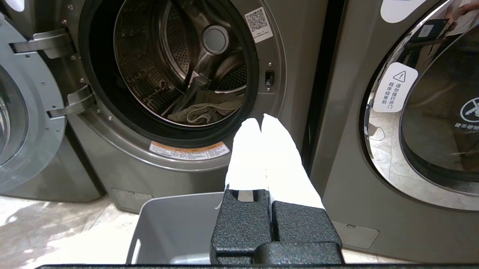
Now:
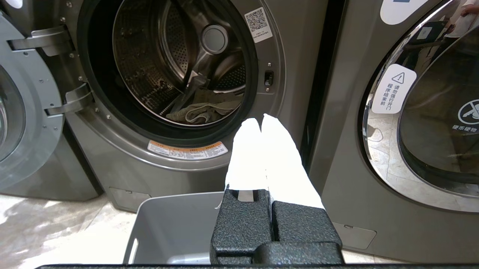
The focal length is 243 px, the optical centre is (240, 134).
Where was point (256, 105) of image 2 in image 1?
[257, 105]
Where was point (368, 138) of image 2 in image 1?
[370, 137]
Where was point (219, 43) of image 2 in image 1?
[219, 44]
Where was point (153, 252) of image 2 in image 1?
[156, 252]
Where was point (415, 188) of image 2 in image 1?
[418, 186]
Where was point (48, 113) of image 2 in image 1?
[50, 115]
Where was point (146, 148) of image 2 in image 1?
[147, 149]
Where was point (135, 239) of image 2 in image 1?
[138, 239]
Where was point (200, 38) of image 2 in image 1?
[201, 38]
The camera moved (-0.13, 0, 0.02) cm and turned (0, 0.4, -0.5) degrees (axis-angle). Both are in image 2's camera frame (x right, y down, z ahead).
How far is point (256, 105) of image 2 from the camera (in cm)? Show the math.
Match in image 1: (257, 105)
Lens distortion: small
With the camera's turn undone = (257, 105) rotated by (0, -0.4, 0.5) degrees = (256, 105)
Parallax in x = 256 - 256 = 0 px, too small to triangulate
Estimated depth ≈ 62.0 cm
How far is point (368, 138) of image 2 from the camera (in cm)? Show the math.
Match in image 1: (370, 137)
Lens distortion: small
With the camera's turn undone = (370, 137) rotated by (0, -0.4, 0.5) degrees = (368, 138)
Parallax in x = 368 - 368 = 0 px, too small to triangulate
Estimated depth ≈ 54.3 cm
